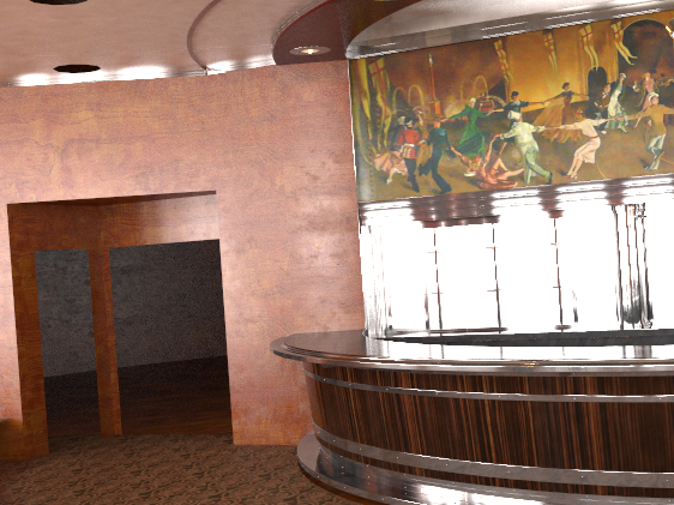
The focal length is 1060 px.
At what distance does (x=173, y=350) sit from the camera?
21147mm

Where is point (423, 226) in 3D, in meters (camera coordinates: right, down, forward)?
(0.81, -0.24, 9.83)

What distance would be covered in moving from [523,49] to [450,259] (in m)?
1.98

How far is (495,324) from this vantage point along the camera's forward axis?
9566mm

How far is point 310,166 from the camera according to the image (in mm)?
9903

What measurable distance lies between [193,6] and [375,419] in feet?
10.7

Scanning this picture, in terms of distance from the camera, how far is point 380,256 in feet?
33.0

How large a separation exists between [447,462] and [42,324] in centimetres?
1421

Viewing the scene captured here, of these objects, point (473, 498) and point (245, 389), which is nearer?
point (473, 498)

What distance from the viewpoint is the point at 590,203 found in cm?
894

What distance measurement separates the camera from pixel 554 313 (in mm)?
9320

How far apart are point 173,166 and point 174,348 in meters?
11.4

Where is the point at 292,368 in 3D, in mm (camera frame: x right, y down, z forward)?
(-419, 1089, 9932)

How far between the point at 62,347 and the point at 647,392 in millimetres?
15553

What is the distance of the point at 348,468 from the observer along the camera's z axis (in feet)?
26.1

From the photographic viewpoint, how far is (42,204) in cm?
1064

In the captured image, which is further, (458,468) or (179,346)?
(179,346)

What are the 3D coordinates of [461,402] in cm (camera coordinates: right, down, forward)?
(78, 94, 663)

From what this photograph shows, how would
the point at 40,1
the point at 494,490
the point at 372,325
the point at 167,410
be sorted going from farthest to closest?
the point at 167,410 > the point at 372,325 > the point at 40,1 > the point at 494,490

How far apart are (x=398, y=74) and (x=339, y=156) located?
0.92 meters

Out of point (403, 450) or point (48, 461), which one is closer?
point (403, 450)

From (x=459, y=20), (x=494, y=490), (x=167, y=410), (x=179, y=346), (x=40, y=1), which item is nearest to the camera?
(x=494, y=490)

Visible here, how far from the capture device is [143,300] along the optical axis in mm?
20873
